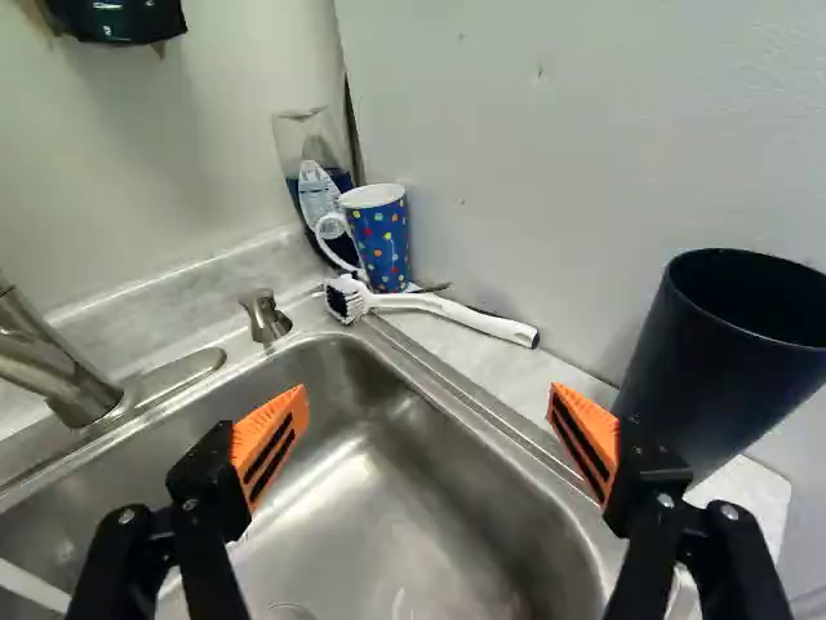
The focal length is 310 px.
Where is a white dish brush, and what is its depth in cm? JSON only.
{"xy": [351, 300], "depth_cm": 40.2}
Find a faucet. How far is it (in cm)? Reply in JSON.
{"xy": [72, 381], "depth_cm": 28.5}
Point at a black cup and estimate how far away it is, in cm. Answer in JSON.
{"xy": [729, 355], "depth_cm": 14.1}
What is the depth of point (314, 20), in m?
0.393
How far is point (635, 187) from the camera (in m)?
0.224
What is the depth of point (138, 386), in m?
0.349
